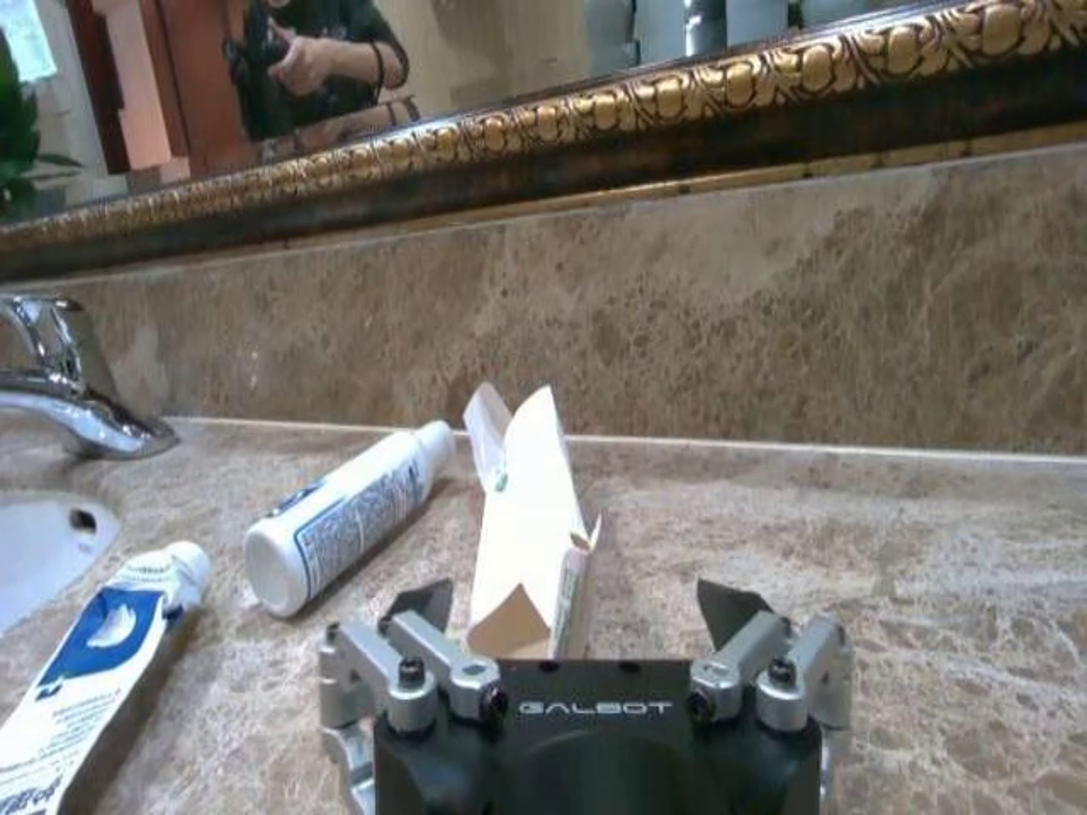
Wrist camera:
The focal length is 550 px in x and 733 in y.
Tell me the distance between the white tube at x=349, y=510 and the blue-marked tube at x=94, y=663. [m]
0.111 m
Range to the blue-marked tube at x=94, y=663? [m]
0.223 m
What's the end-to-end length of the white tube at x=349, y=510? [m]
0.138 m
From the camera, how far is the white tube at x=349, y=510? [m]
0.289 m
